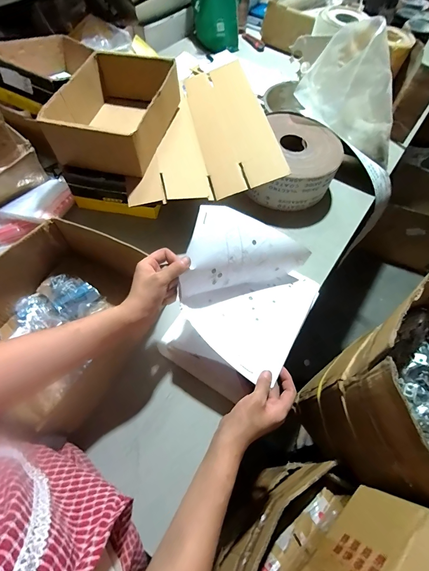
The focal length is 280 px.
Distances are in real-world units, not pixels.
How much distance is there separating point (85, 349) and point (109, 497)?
178mm

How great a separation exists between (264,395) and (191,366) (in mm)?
171

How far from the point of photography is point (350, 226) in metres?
0.74

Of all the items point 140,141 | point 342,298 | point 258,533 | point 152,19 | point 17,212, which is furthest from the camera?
point 342,298

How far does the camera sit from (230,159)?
673mm

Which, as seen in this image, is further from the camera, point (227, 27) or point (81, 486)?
point (227, 27)

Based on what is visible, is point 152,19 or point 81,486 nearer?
point 81,486

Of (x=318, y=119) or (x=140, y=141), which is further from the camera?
(x=318, y=119)

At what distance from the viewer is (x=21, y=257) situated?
0.54 meters

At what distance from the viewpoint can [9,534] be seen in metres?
0.20

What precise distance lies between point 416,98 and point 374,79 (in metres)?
0.23

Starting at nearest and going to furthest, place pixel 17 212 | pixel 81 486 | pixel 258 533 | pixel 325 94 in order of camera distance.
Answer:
1. pixel 81 486
2. pixel 258 533
3. pixel 17 212
4. pixel 325 94

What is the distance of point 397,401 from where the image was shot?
0.37 m

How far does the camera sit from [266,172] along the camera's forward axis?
2.005 ft

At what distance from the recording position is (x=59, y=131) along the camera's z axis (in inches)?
22.44

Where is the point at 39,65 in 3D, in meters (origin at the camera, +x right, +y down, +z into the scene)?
(-0.501, -0.629, 0.797)

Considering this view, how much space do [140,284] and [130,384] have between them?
208mm

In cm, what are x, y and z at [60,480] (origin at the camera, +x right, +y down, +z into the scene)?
(-16.9, 21.5, 30.7)

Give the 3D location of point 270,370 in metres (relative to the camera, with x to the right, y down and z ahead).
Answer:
(0.094, 0.144, 0.470)

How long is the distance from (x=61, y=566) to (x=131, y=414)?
302 millimetres

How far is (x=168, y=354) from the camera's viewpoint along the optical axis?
54.8 cm

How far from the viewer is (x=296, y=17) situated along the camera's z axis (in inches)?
43.32

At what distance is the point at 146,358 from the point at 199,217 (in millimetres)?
287
